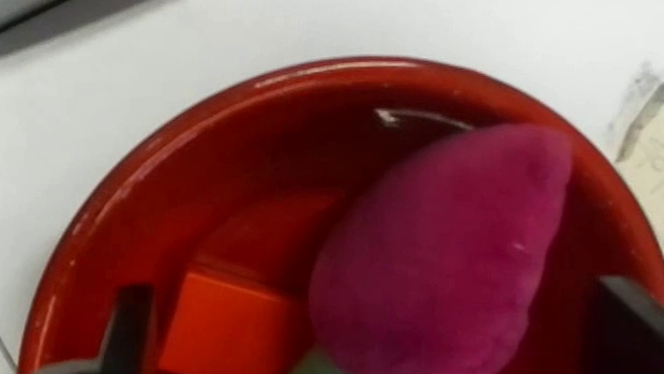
What's the camera's distance to the orange block seen at <234, 330>? Answer in cm. Format: JSON
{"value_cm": 21.2}

Say the depth of the beetroot plushie seen at <442, 259>. Answer in cm. Format: JSON
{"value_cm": 17.5}

Quick check: how far is the orange block seen at <234, 330> from the red bowl seen at <147, 163>? Answer in cm. Format: JSON
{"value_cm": 6.4}

